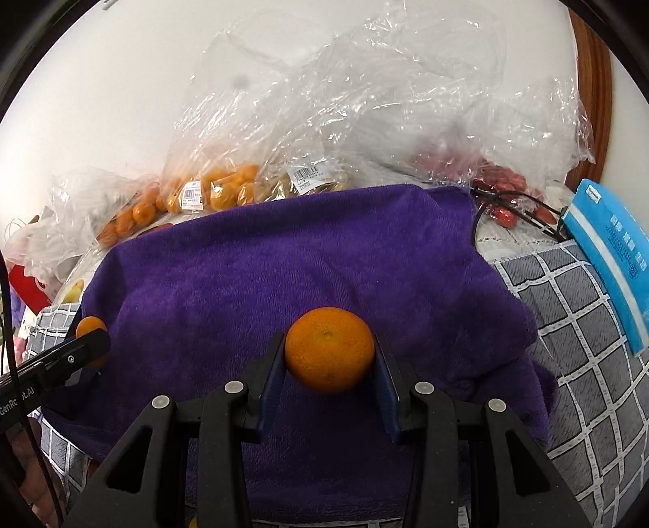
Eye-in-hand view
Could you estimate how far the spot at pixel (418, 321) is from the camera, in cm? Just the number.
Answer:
13.9
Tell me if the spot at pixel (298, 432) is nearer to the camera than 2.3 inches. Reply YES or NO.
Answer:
NO
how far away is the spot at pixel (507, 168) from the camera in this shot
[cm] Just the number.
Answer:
21.7
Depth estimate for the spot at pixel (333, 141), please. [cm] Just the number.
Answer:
20.6
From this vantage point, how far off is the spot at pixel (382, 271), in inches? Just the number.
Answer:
6.7
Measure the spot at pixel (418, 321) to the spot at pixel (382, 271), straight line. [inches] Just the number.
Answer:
1.8
